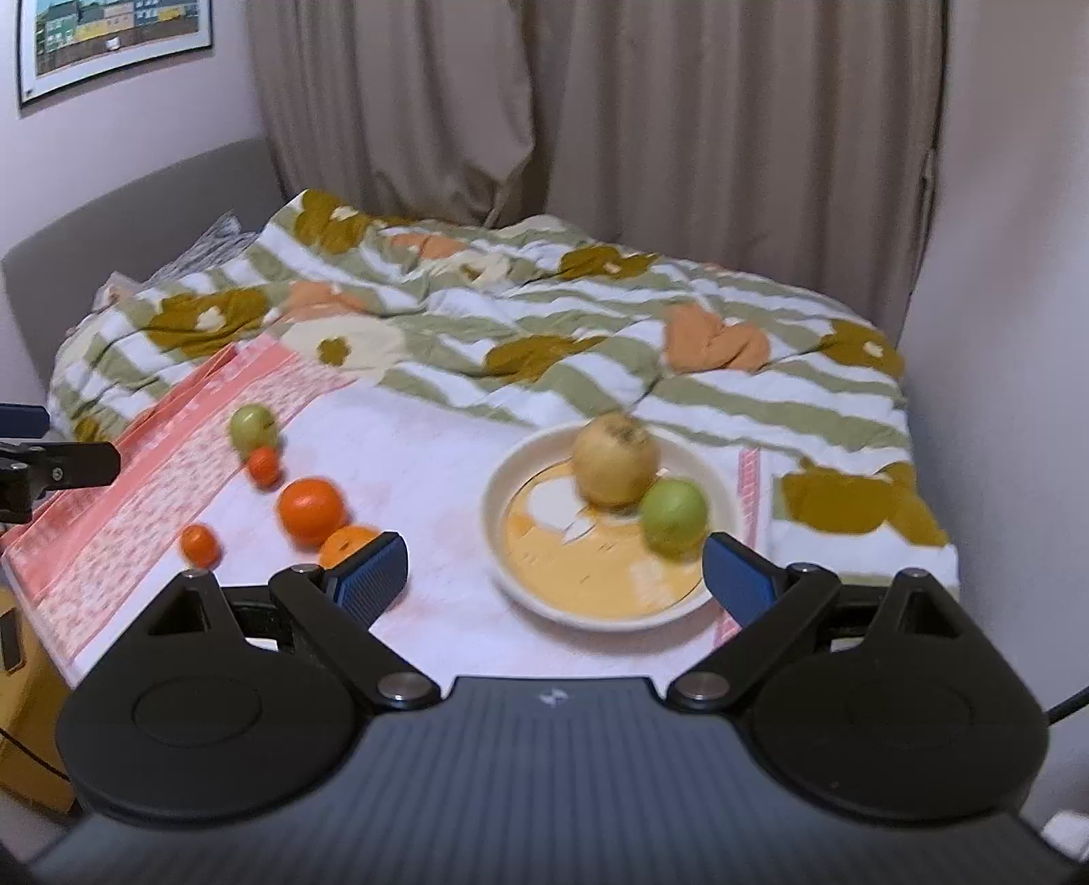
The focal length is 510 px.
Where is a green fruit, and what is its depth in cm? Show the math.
Position in the image: (674, 505)
Edges: (668, 555), (678, 479)
Size in pixels = sqrt((678 - 668)^2 + (555 - 479)^2) = 77 px
True size: about 5.6 cm
Depth = focal length * true size / size in pixels = 510 * 5.6 / 77 = 37.1 cm
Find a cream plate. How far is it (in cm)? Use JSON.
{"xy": [542, 450], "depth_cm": 43.0}
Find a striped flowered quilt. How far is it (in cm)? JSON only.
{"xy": [825, 419], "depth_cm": 76.3}
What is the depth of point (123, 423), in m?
0.790
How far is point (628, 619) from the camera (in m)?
0.316
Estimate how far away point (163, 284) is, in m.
0.986
